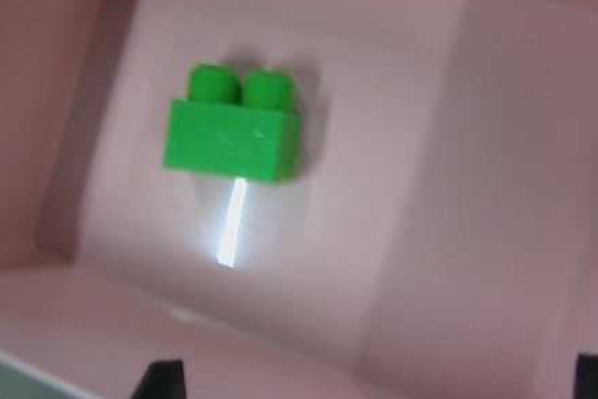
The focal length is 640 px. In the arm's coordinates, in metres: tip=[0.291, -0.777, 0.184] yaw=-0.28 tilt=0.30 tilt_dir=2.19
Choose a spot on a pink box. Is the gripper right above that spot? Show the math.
Pink box: at (520, 67)
Where the gripper would land: (435, 276)
Error right in the picture ~ 0.047 m
Error up in the picture ~ 0.106 m
Picture right, in the arm's axes = (cos(yaw), sin(yaw)) = (cos(-0.28), sin(-0.28)) = (0.961, -0.276)
Picture up, in the arm's axes = (-sin(yaw), cos(yaw)) = (0.276, 0.961)
Move = error right * picture right + error up * picture up = 0.047 * (0.961, -0.276) + 0.106 * (0.276, 0.961) = (0.074, 0.089) m
New position = tip + move = (0.291, -0.777) + (0.074, 0.089) = (0.365, -0.688) m
Length of the move = sqrt(0.074**2 + 0.089**2) = 0.116 m
Lined up (within 0.02 m)? 0.116 >= 0.02, so no
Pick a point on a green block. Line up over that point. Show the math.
Green block: at (233, 132)
Where the gripper would land: (435, 276)
Error right in the picture ~ -0.096 m
Error up in the picture ~ 0.076 m
Picture right, in the arm's axes = (cos(yaw), sin(yaw)) = (cos(-0.28), sin(-0.28)) = (0.961, -0.276)
Picture up, in the arm's axes = (-sin(yaw), cos(yaw)) = (0.276, 0.961)
Move = error right * picture right + error up * picture up = -0.096 * (0.961, -0.276) + 0.076 * (0.276, 0.961) = (-0.071, 0.100) m
New position = tip + move = (0.291, -0.777) + (-0.071, 0.100) = (0.220, -0.677) m
Length of the move = sqrt((-0.071)**2 + 0.100**2) = 0.123 m
Already lined up (within 0.02 m)? 0.123 >= 0.02, so no
